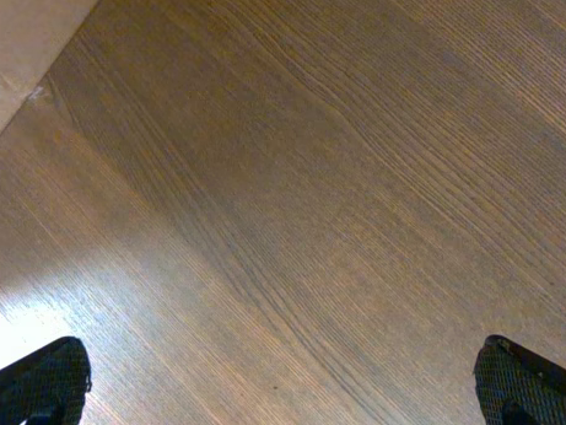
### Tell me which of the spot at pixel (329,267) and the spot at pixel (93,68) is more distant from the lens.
spot at pixel (93,68)

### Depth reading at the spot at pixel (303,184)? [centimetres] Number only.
34.9

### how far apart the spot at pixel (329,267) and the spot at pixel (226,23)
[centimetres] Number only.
24.0

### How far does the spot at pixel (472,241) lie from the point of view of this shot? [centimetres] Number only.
31.8

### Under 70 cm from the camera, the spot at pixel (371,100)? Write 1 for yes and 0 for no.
1

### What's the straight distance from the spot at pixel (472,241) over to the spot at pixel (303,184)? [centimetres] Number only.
14.6

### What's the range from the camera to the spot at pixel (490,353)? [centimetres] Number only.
9.0

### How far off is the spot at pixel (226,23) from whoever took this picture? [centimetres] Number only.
36.7

